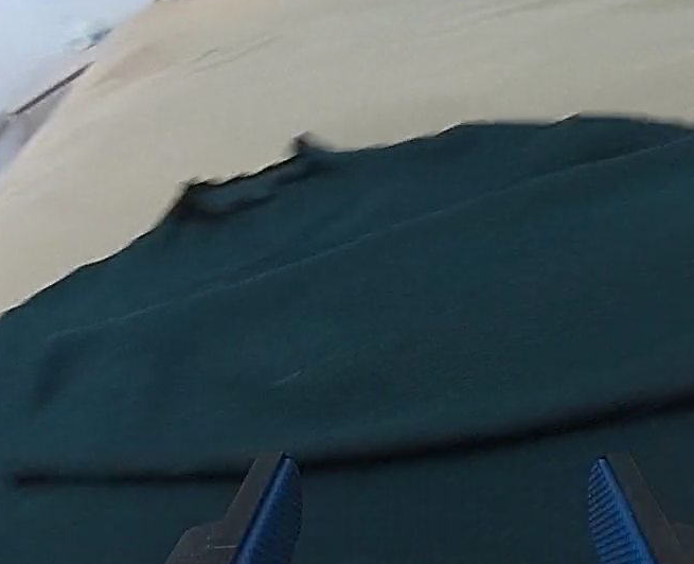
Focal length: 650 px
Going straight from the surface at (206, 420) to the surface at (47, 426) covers 13.7 cm.
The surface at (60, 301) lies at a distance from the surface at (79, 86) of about 81.7 cm.
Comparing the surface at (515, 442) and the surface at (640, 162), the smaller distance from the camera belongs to the surface at (515, 442).
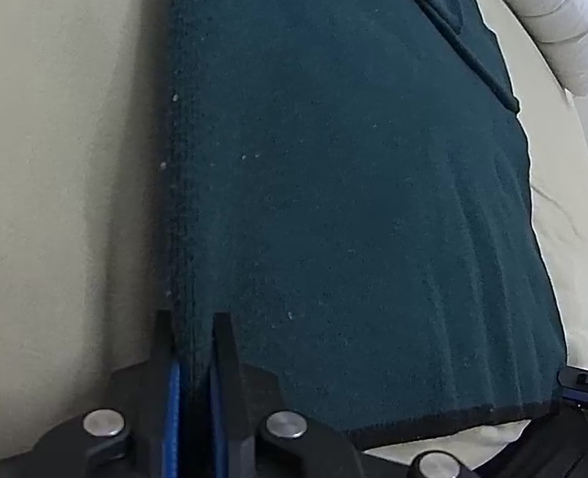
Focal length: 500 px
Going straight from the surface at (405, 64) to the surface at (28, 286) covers 25.1 cm.
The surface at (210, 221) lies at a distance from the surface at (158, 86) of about 4.7 cm.
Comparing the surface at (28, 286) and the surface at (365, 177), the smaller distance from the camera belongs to the surface at (28, 286).
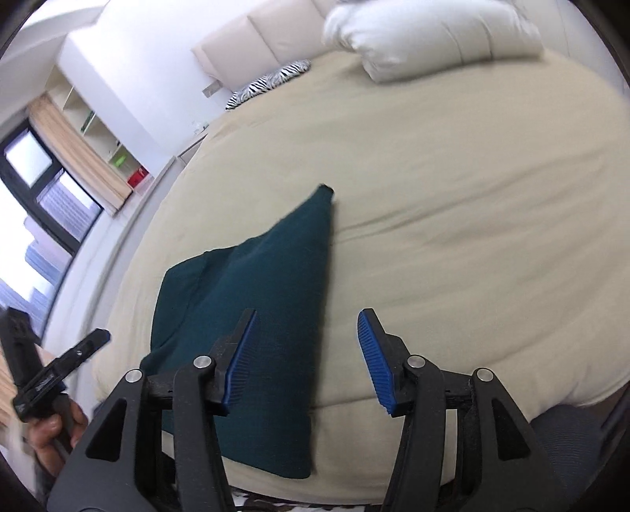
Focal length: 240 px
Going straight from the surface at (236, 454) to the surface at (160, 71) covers 250.8 cm.
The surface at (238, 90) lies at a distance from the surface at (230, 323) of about 197.9 cm.
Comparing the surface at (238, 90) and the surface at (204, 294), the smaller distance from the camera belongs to the surface at (204, 294).
